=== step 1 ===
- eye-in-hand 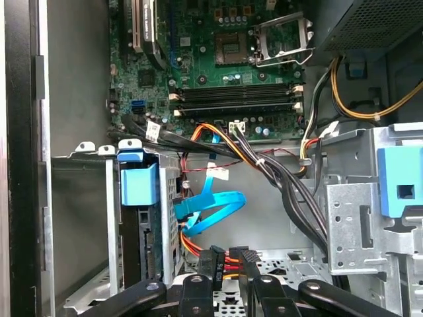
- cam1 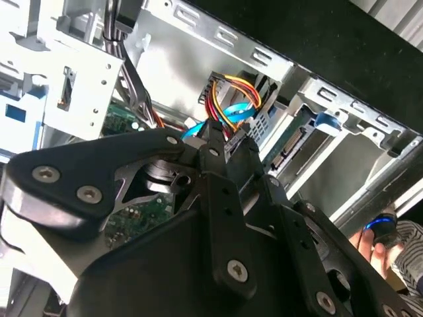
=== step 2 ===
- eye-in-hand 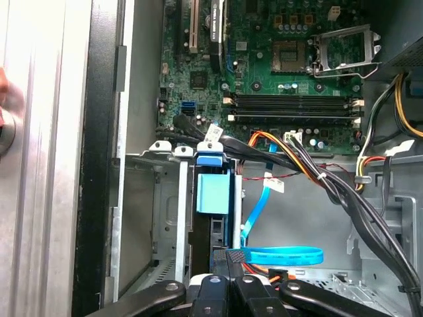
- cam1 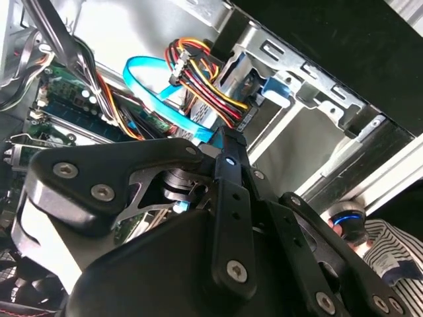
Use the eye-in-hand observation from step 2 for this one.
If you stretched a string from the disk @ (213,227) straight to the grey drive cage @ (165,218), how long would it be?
The 3D distance between the disk @ (213,227) and the grey drive cage @ (165,218) comes to 16.5 centimeters.
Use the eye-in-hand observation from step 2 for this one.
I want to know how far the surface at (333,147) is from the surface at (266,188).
A straight line from the surface at (333,147) to the surface at (266,188) would be 11.1 centimeters long.
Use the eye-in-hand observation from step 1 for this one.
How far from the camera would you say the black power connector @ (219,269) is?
The camera sees the black power connector @ (219,269) at a depth of 13.9 centimeters.
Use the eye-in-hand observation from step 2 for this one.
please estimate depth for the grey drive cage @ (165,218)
The scene depth at the grey drive cage @ (165,218) is 33.1 centimeters.
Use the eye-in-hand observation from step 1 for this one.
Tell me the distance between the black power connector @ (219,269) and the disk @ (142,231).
distance from the black power connector @ (219,269) to the disk @ (142,231) is roughly 7.7 centimeters
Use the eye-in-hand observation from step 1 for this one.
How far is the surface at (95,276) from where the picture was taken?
From the look of it, the surface at (95,276) is 27.1 centimeters from the camera.
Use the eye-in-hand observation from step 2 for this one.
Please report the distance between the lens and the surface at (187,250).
The distance from the camera to the surface at (187,250) is 18.0 centimeters.
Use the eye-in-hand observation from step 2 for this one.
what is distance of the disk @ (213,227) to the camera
The scene depth at the disk @ (213,227) is 17.9 centimeters.
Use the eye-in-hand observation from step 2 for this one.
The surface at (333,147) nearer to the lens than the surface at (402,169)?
no
